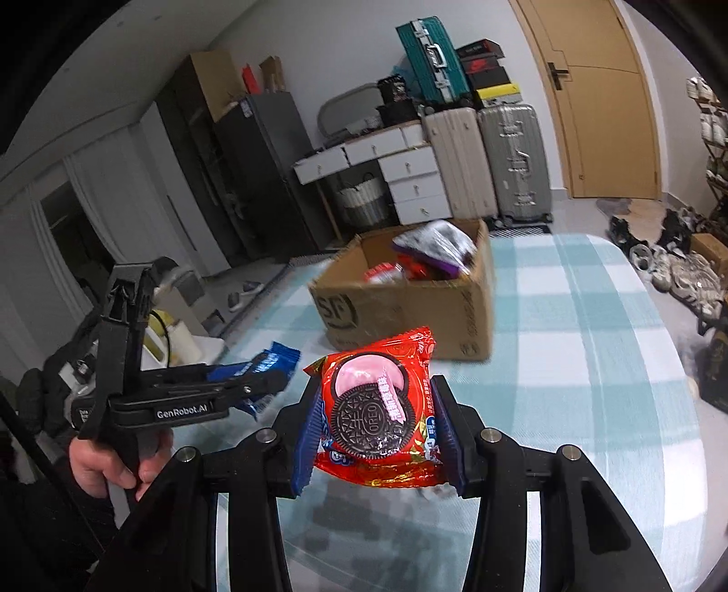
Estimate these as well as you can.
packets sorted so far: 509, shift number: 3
Query: Report the depth value at the red Oreo packet at 380,410. Give it in m.
Result: Roughly 0.1 m
Query: Tell me the distance from the camera to the surface at 394,346. Give it in m.
Result: Roughly 0.1 m
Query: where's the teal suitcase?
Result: it's sitting on top of the upright suitcases at the back of the room.
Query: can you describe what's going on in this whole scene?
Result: it's a room with a long table covered in a pale blue and white checked cloth, with an open cardboard box on it. two black grippers are in view, one holding a red snack packet up close and the other, on the left, by a blue packet. behind the table there are suitcases, white drawers, a dark fridge-like cabinet and a wooden door, with lots of shoes on the right.
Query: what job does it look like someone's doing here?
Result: it looks like they're moving snack packets with hand-held grippers, maybe packing or unpacking a box.
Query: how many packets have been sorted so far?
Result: 509 packets
